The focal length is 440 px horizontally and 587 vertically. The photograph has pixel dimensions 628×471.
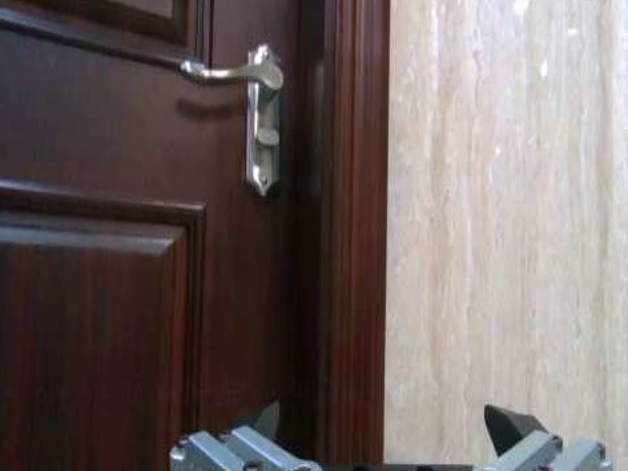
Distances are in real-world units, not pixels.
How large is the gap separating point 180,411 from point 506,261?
17.71 inches

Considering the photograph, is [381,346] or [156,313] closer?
[381,346]

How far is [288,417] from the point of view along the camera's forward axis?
0.540 meters

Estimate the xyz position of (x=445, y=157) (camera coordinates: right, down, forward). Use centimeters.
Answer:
(17.2, -7.7, 55.4)

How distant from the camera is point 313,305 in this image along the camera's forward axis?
0.509m

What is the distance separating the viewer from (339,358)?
1.565 ft

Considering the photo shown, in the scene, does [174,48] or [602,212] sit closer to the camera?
[174,48]

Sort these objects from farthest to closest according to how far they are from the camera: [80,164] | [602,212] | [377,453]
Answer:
[602,212], [80,164], [377,453]

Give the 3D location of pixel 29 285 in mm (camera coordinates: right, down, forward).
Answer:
(-305, 42, 498)

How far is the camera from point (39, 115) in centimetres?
51.3

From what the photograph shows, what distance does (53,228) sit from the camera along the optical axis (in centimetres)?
50.9

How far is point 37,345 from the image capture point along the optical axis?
0.495 meters

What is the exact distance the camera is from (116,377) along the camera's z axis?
0.514 m

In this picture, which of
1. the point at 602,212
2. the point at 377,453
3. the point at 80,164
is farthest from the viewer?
the point at 602,212

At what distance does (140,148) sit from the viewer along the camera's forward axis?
0.540 m

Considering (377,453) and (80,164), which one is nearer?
(377,453)

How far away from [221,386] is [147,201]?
190 millimetres

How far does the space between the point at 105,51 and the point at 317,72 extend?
246 mm

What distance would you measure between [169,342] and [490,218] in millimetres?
431

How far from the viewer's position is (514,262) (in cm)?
57.6

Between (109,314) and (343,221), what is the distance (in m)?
0.281

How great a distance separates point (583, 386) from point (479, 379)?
19.9 centimetres

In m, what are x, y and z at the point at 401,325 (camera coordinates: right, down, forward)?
(0.107, 0.082, 0.516)
